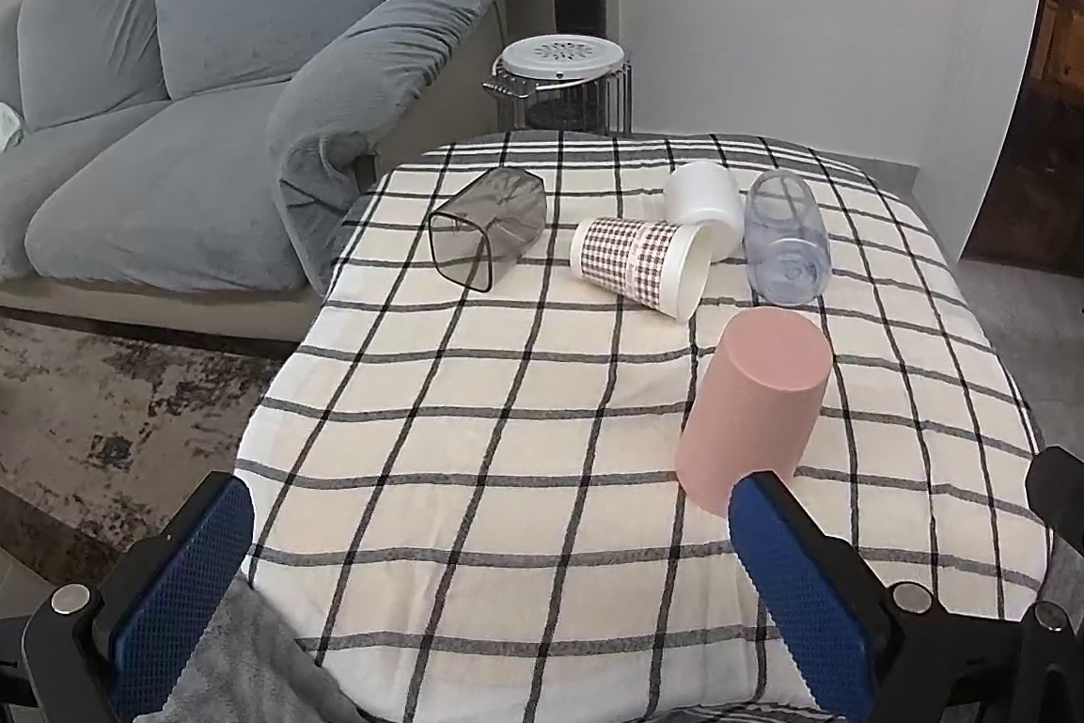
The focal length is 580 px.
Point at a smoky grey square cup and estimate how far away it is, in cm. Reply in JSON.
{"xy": [487, 230], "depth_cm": 42.3}
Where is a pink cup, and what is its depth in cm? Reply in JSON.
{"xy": [757, 403], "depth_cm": 24.6}
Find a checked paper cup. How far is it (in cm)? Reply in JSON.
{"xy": [642, 261], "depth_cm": 39.5}
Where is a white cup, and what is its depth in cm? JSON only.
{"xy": [703, 200], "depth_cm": 43.4}
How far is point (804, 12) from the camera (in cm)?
115.1
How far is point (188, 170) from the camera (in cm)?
84.9
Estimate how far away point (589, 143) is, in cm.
63.0
